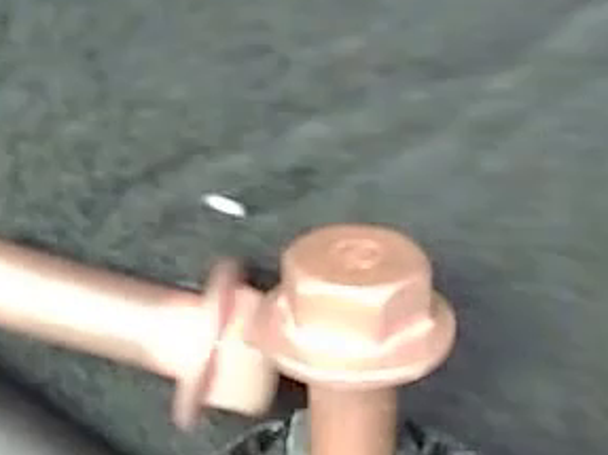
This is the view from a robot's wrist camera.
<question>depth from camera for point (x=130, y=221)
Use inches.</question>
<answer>5.3 in or so.</answer>
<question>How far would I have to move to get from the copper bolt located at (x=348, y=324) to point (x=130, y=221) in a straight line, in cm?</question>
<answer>4.3 cm or so.</answer>
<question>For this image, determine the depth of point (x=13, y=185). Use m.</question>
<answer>I'd say 0.135 m.</answer>
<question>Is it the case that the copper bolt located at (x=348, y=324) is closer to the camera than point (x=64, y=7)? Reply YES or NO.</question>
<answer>YES</answer>
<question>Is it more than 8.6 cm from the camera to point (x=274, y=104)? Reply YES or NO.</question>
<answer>YES</answer>
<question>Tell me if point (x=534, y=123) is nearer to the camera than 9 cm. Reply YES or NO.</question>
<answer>NO</answer>
